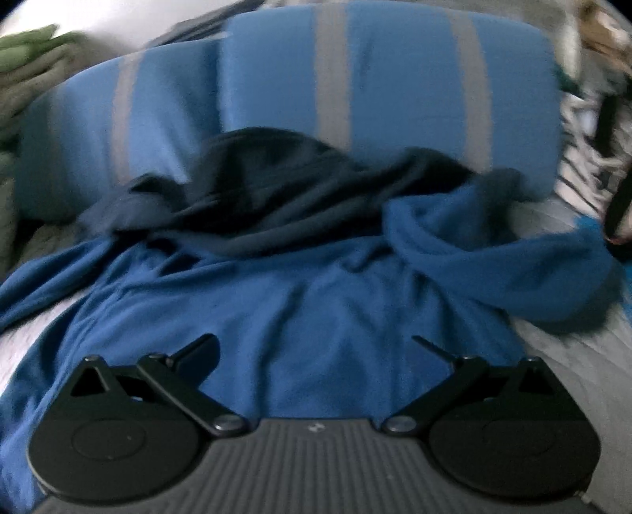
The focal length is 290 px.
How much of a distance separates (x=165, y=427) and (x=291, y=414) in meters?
0.16

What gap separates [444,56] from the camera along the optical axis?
0.32 meters

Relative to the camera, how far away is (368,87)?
354mm

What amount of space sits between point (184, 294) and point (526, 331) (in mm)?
354

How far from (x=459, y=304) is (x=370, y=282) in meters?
0.09

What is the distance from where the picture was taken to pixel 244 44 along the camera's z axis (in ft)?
1.17

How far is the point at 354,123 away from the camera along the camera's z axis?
37.9 centimetres

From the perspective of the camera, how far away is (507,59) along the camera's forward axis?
29.3 centimetres

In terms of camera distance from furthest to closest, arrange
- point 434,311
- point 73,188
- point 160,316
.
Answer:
point 73,188 → point 160,316 → point 434,311

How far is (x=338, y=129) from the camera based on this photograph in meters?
0.39

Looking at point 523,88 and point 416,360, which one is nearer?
point 416,360

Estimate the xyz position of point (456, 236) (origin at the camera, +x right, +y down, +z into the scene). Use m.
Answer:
(0.139, -0.028, 0.261)

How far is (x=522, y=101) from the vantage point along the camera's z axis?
31.5cm

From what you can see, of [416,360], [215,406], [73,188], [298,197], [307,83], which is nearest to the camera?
[215,406]

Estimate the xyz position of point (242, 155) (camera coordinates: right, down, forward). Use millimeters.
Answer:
(-83, -128, 318)

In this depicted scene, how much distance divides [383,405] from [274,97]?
0.41m

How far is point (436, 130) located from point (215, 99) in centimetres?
35.2

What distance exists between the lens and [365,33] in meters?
0.32

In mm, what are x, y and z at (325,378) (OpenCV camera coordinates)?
(9, 85, 210)

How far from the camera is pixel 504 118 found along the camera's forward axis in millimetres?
334

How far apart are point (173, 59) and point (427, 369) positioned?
0.56 metres

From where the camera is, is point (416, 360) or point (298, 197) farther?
point (298, 197)

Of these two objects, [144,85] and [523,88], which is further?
[144,85]
